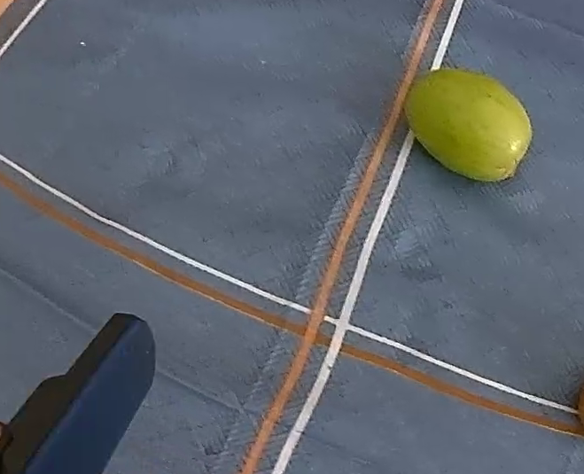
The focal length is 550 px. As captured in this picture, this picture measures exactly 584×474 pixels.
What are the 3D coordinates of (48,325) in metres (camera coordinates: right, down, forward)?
(-0.092, 0.035, 0.190)

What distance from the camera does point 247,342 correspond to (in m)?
0.189

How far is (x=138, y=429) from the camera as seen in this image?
18.0cm

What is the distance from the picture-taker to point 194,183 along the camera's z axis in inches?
8.15

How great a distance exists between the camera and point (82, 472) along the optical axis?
0.081m

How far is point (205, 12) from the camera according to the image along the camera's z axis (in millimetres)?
232

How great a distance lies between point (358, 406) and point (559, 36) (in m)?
0.192

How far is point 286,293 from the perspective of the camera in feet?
0.638

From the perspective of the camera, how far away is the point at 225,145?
0.695ft

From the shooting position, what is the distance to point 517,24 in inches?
8.96

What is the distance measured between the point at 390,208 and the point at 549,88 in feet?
0.314

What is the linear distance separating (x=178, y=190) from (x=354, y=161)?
69 mm

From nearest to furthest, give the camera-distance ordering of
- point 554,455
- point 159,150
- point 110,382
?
point 110,382
point 554,455
point 159,150

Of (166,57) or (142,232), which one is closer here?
(142,232)

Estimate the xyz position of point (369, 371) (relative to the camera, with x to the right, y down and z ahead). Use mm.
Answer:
(26, 48, 186)

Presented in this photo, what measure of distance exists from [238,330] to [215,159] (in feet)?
0.217

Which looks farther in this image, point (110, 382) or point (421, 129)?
point (421, 129)

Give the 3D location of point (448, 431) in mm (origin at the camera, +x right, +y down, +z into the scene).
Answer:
(52, 70, 178)

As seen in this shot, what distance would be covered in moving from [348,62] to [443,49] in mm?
44

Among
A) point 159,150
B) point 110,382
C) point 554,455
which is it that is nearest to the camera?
point 110,382

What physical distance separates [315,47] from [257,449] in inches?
6.45

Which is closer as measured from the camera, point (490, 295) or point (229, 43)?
point (490, 295)

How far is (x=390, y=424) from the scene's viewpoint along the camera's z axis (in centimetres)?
17.9
